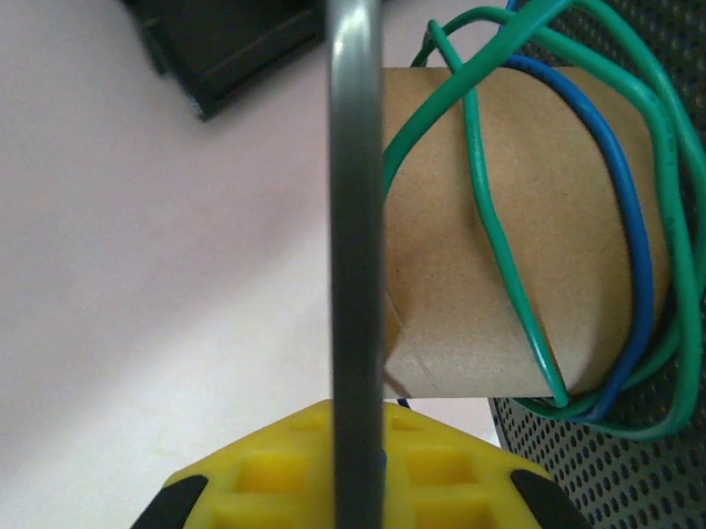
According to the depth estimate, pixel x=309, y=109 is 332 millimeters from the camera.
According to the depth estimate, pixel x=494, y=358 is 104 millimeters from the camera.
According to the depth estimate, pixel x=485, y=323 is 101 millimeters from the camera.
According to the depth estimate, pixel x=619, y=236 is 92 millimeters from the camera.
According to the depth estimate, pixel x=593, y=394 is 104 millimeters from the camera.
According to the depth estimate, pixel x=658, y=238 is 90 millimeters from the camera.
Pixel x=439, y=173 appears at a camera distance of 98 millimeters.
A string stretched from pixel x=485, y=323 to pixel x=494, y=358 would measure 10 millimeters.
